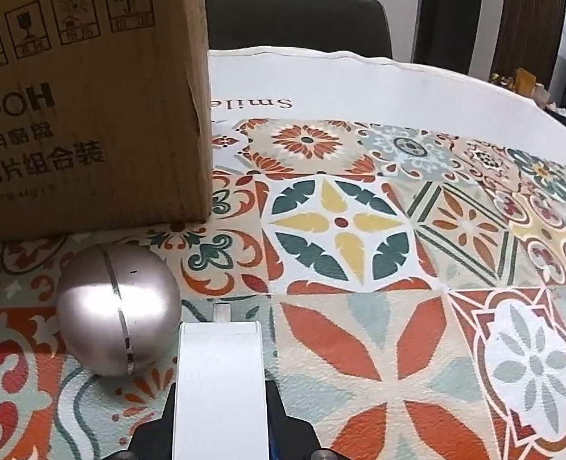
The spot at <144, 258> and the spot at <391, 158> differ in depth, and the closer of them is the spot at <144, 258>.
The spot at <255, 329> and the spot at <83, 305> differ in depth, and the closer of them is the spot at <255, 329>.
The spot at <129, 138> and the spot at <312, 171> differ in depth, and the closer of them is the spot at <129, 138>.
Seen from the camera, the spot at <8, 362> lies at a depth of eleven centimetres.
